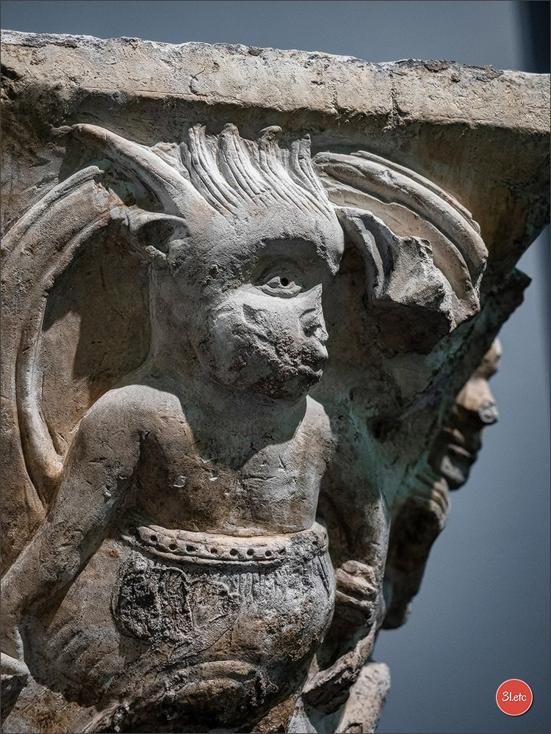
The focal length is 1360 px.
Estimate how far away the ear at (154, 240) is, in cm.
130.0
